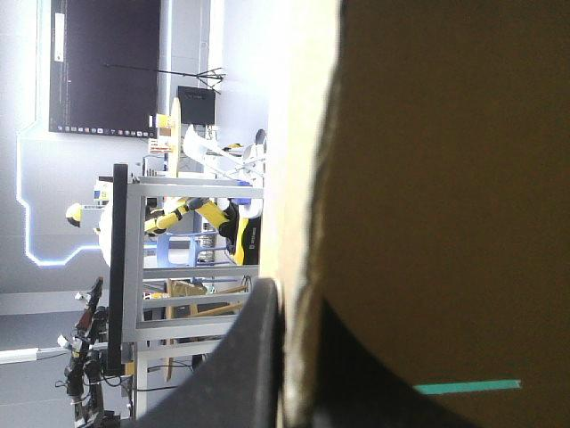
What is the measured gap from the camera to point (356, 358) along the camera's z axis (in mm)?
77

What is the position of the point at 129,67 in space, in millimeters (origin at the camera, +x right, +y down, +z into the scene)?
(-1744, -1436, 5087)

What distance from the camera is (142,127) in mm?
5217

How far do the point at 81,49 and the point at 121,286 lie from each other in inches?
140.10

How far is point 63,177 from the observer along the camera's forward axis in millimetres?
5088

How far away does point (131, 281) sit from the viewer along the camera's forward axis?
7.923 ft

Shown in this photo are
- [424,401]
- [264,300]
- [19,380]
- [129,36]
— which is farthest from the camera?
[129,36]

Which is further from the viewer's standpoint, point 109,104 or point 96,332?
point 109,104

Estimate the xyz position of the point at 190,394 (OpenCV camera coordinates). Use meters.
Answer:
(-0.014, 0.031, 0.067)

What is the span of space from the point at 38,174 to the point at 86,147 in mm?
592

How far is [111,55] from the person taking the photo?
501.9cm

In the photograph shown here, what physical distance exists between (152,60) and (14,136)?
5.660 ft

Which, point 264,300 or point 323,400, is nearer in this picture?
point 323,400

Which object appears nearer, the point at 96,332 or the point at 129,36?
the point at 96,332

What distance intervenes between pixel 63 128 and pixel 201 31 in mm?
1931

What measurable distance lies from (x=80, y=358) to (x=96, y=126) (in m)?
3.419

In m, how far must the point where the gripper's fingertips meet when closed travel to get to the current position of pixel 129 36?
5.522

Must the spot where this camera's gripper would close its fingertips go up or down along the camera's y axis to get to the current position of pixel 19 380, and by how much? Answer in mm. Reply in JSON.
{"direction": "down", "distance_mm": 1624}

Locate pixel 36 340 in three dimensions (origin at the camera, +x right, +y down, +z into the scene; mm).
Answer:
(-2558, 1547, 4656)

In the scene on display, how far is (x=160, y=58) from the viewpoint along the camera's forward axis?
16.913ft

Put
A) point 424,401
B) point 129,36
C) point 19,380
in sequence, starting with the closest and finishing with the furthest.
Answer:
point 424,401 → point 19,380 → point 129,36

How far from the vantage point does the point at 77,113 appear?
500.9cm

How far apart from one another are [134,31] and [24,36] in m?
1.121

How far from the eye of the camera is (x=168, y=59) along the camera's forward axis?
517.8 centimetres

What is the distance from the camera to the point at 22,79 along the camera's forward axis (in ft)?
15.810

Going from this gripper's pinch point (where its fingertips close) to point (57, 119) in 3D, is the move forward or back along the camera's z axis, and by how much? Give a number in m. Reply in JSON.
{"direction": "forward", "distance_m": 4.845}

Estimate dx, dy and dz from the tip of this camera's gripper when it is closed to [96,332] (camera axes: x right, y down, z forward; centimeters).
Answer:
(-112.3, 81.7, 257.5)
